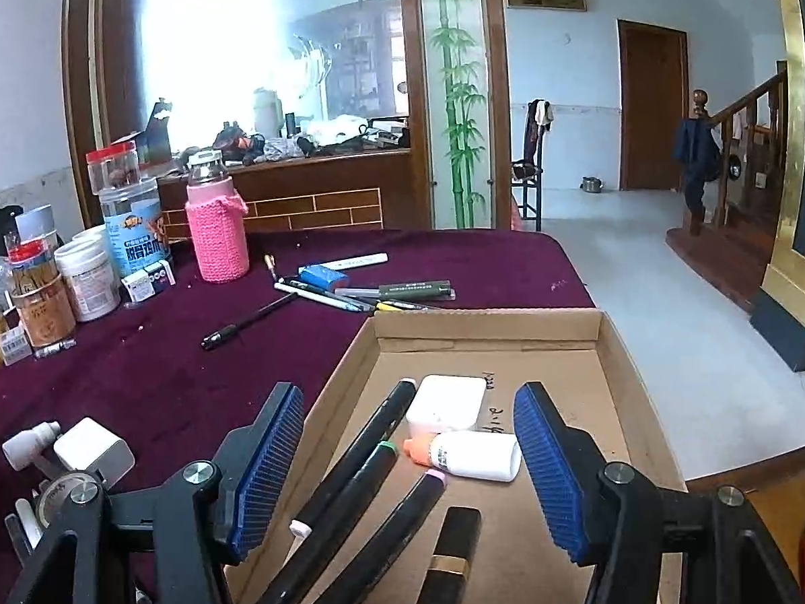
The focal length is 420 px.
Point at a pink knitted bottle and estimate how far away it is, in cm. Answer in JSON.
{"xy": [216, 228], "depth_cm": 52.1}
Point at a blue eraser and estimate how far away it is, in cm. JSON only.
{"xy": [323, 277], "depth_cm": 51.0}
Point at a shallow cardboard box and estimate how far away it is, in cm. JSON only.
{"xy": [630, 370], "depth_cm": 24.7}
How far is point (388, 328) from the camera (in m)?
0.365
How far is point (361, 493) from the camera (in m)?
0.212
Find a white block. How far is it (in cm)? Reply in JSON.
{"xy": [445, 403], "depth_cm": 25.9}
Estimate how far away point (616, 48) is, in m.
3.665
